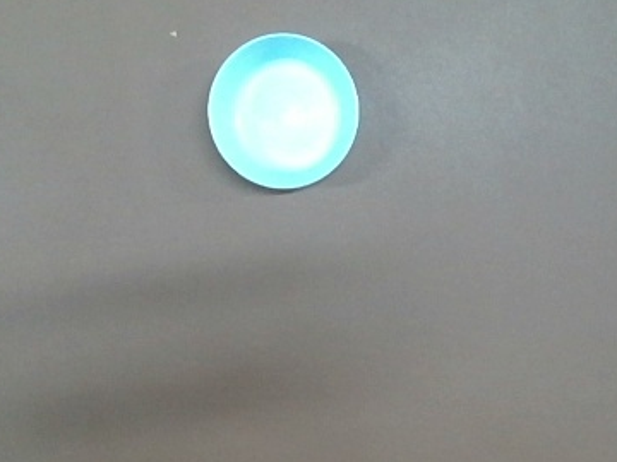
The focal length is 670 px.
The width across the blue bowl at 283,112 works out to 12.5 centimetres.
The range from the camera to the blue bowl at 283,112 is 56.5 centimetres.
